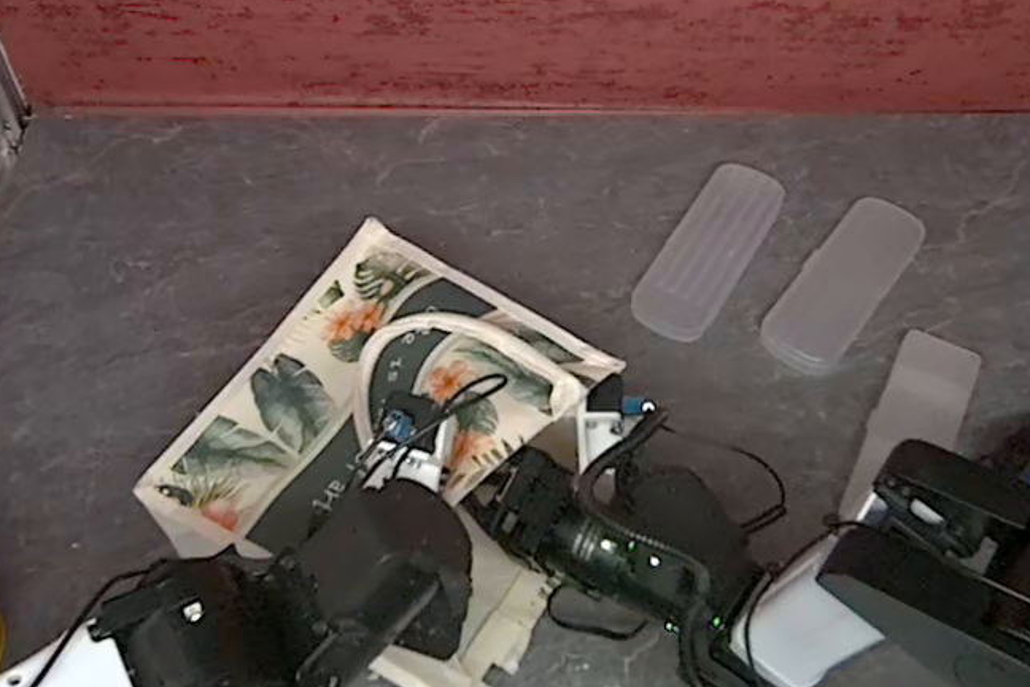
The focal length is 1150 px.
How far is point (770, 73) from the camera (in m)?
1.226
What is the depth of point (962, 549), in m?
0.588
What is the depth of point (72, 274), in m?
1.099
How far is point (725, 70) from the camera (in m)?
1.219
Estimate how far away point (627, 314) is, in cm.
106.7
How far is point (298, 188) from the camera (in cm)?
118.3
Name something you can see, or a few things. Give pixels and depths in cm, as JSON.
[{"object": "frosted translucent pencil case", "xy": [828, 306], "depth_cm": 107.6}]
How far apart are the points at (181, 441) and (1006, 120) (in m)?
0.911
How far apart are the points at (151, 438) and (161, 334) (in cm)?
10.9
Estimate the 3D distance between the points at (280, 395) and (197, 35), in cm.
46.5
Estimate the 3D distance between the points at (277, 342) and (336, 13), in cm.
40.0
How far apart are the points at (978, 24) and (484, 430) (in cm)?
72.1
